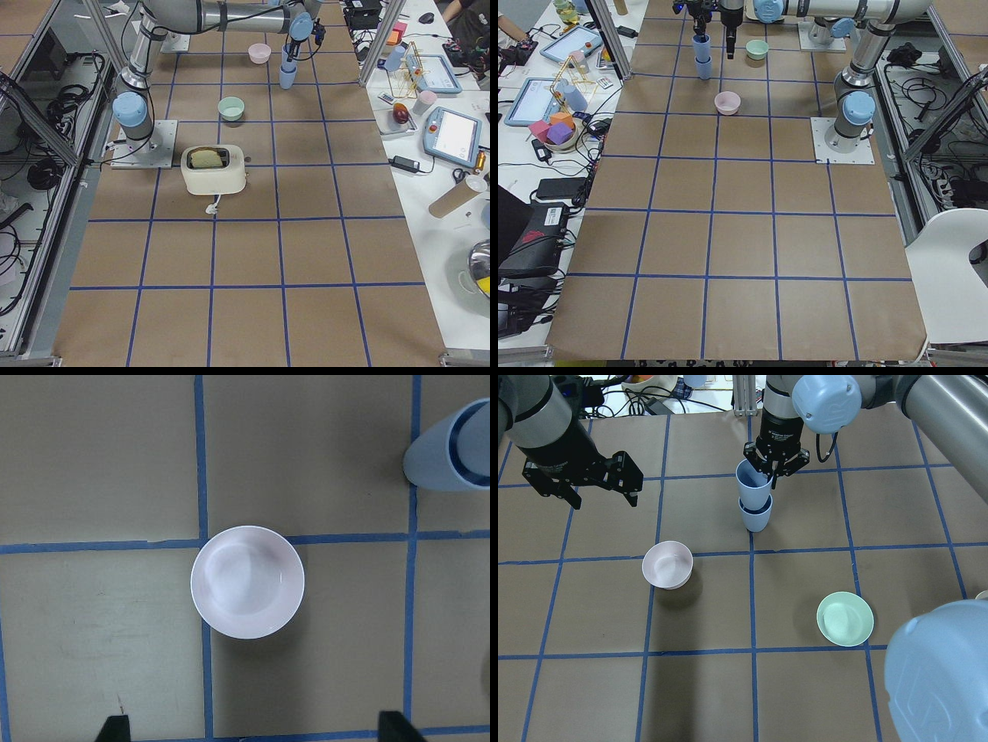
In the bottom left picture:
Query: how far till the fingertips are even with the pink bowl at (246, 582)
In inches, please.
Result: 12 inches
